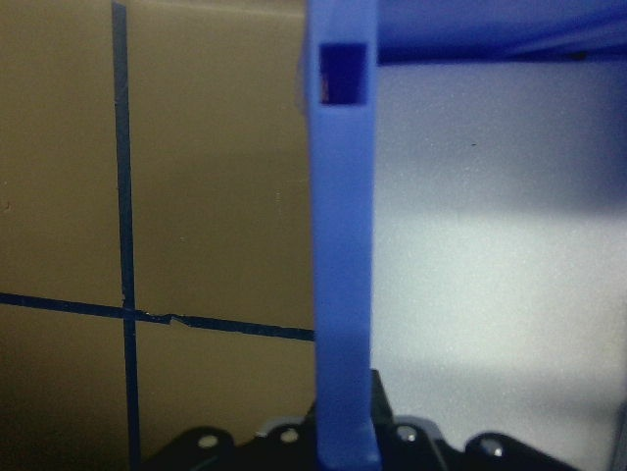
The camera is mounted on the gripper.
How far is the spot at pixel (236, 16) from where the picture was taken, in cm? Approximately 29.9 cm.
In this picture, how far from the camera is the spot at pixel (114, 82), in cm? Approximately 31.7 cm.
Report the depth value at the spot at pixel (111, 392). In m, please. Approximately 0.388 m.
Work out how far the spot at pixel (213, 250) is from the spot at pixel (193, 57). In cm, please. Approximately 13.8 cm.
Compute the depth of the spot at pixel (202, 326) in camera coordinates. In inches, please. Approximately 14.3 in.
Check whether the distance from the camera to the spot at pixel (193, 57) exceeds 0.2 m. Yes.
